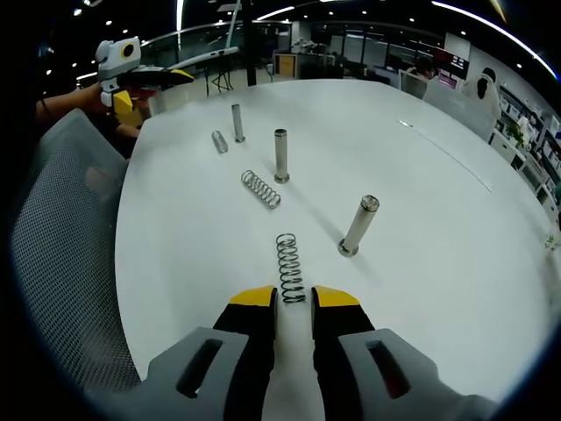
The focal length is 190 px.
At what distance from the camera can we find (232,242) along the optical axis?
150 mm

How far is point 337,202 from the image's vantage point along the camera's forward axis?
18.1cm

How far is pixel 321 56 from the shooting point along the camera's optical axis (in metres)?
3.81

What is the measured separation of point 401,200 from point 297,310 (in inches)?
6.38

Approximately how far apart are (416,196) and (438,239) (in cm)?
6.4

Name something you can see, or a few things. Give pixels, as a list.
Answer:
- grey mesh chair (62, 220)

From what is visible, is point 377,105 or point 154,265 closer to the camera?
point 154,265

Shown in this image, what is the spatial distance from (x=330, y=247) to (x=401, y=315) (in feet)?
0.27

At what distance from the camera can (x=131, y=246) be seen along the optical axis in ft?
0.46

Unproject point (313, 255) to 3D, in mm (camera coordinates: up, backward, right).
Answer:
(-38, -142, 20)

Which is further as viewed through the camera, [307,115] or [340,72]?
[340,72]

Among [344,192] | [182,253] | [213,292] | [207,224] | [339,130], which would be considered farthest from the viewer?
[339,130]

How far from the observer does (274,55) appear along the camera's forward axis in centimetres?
411.1

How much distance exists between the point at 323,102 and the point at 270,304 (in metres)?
0.47

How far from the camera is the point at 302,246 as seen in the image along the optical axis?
14.8cm

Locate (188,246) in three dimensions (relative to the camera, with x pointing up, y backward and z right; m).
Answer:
(-0.035, -0.146, -0.089)

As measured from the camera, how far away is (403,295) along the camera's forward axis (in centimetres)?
11.4

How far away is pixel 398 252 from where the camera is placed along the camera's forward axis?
141 mm
